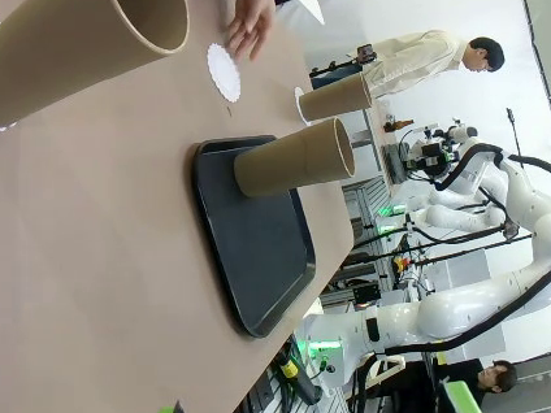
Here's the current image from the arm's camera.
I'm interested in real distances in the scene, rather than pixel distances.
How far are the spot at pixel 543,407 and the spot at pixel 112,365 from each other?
435 cm.
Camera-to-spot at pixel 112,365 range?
35 cm.
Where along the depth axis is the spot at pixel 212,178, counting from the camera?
60 cm.
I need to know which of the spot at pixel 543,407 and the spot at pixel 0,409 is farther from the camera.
The spot at pixel 543,407.
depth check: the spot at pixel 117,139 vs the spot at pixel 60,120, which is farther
The spot at pixel 117,139.
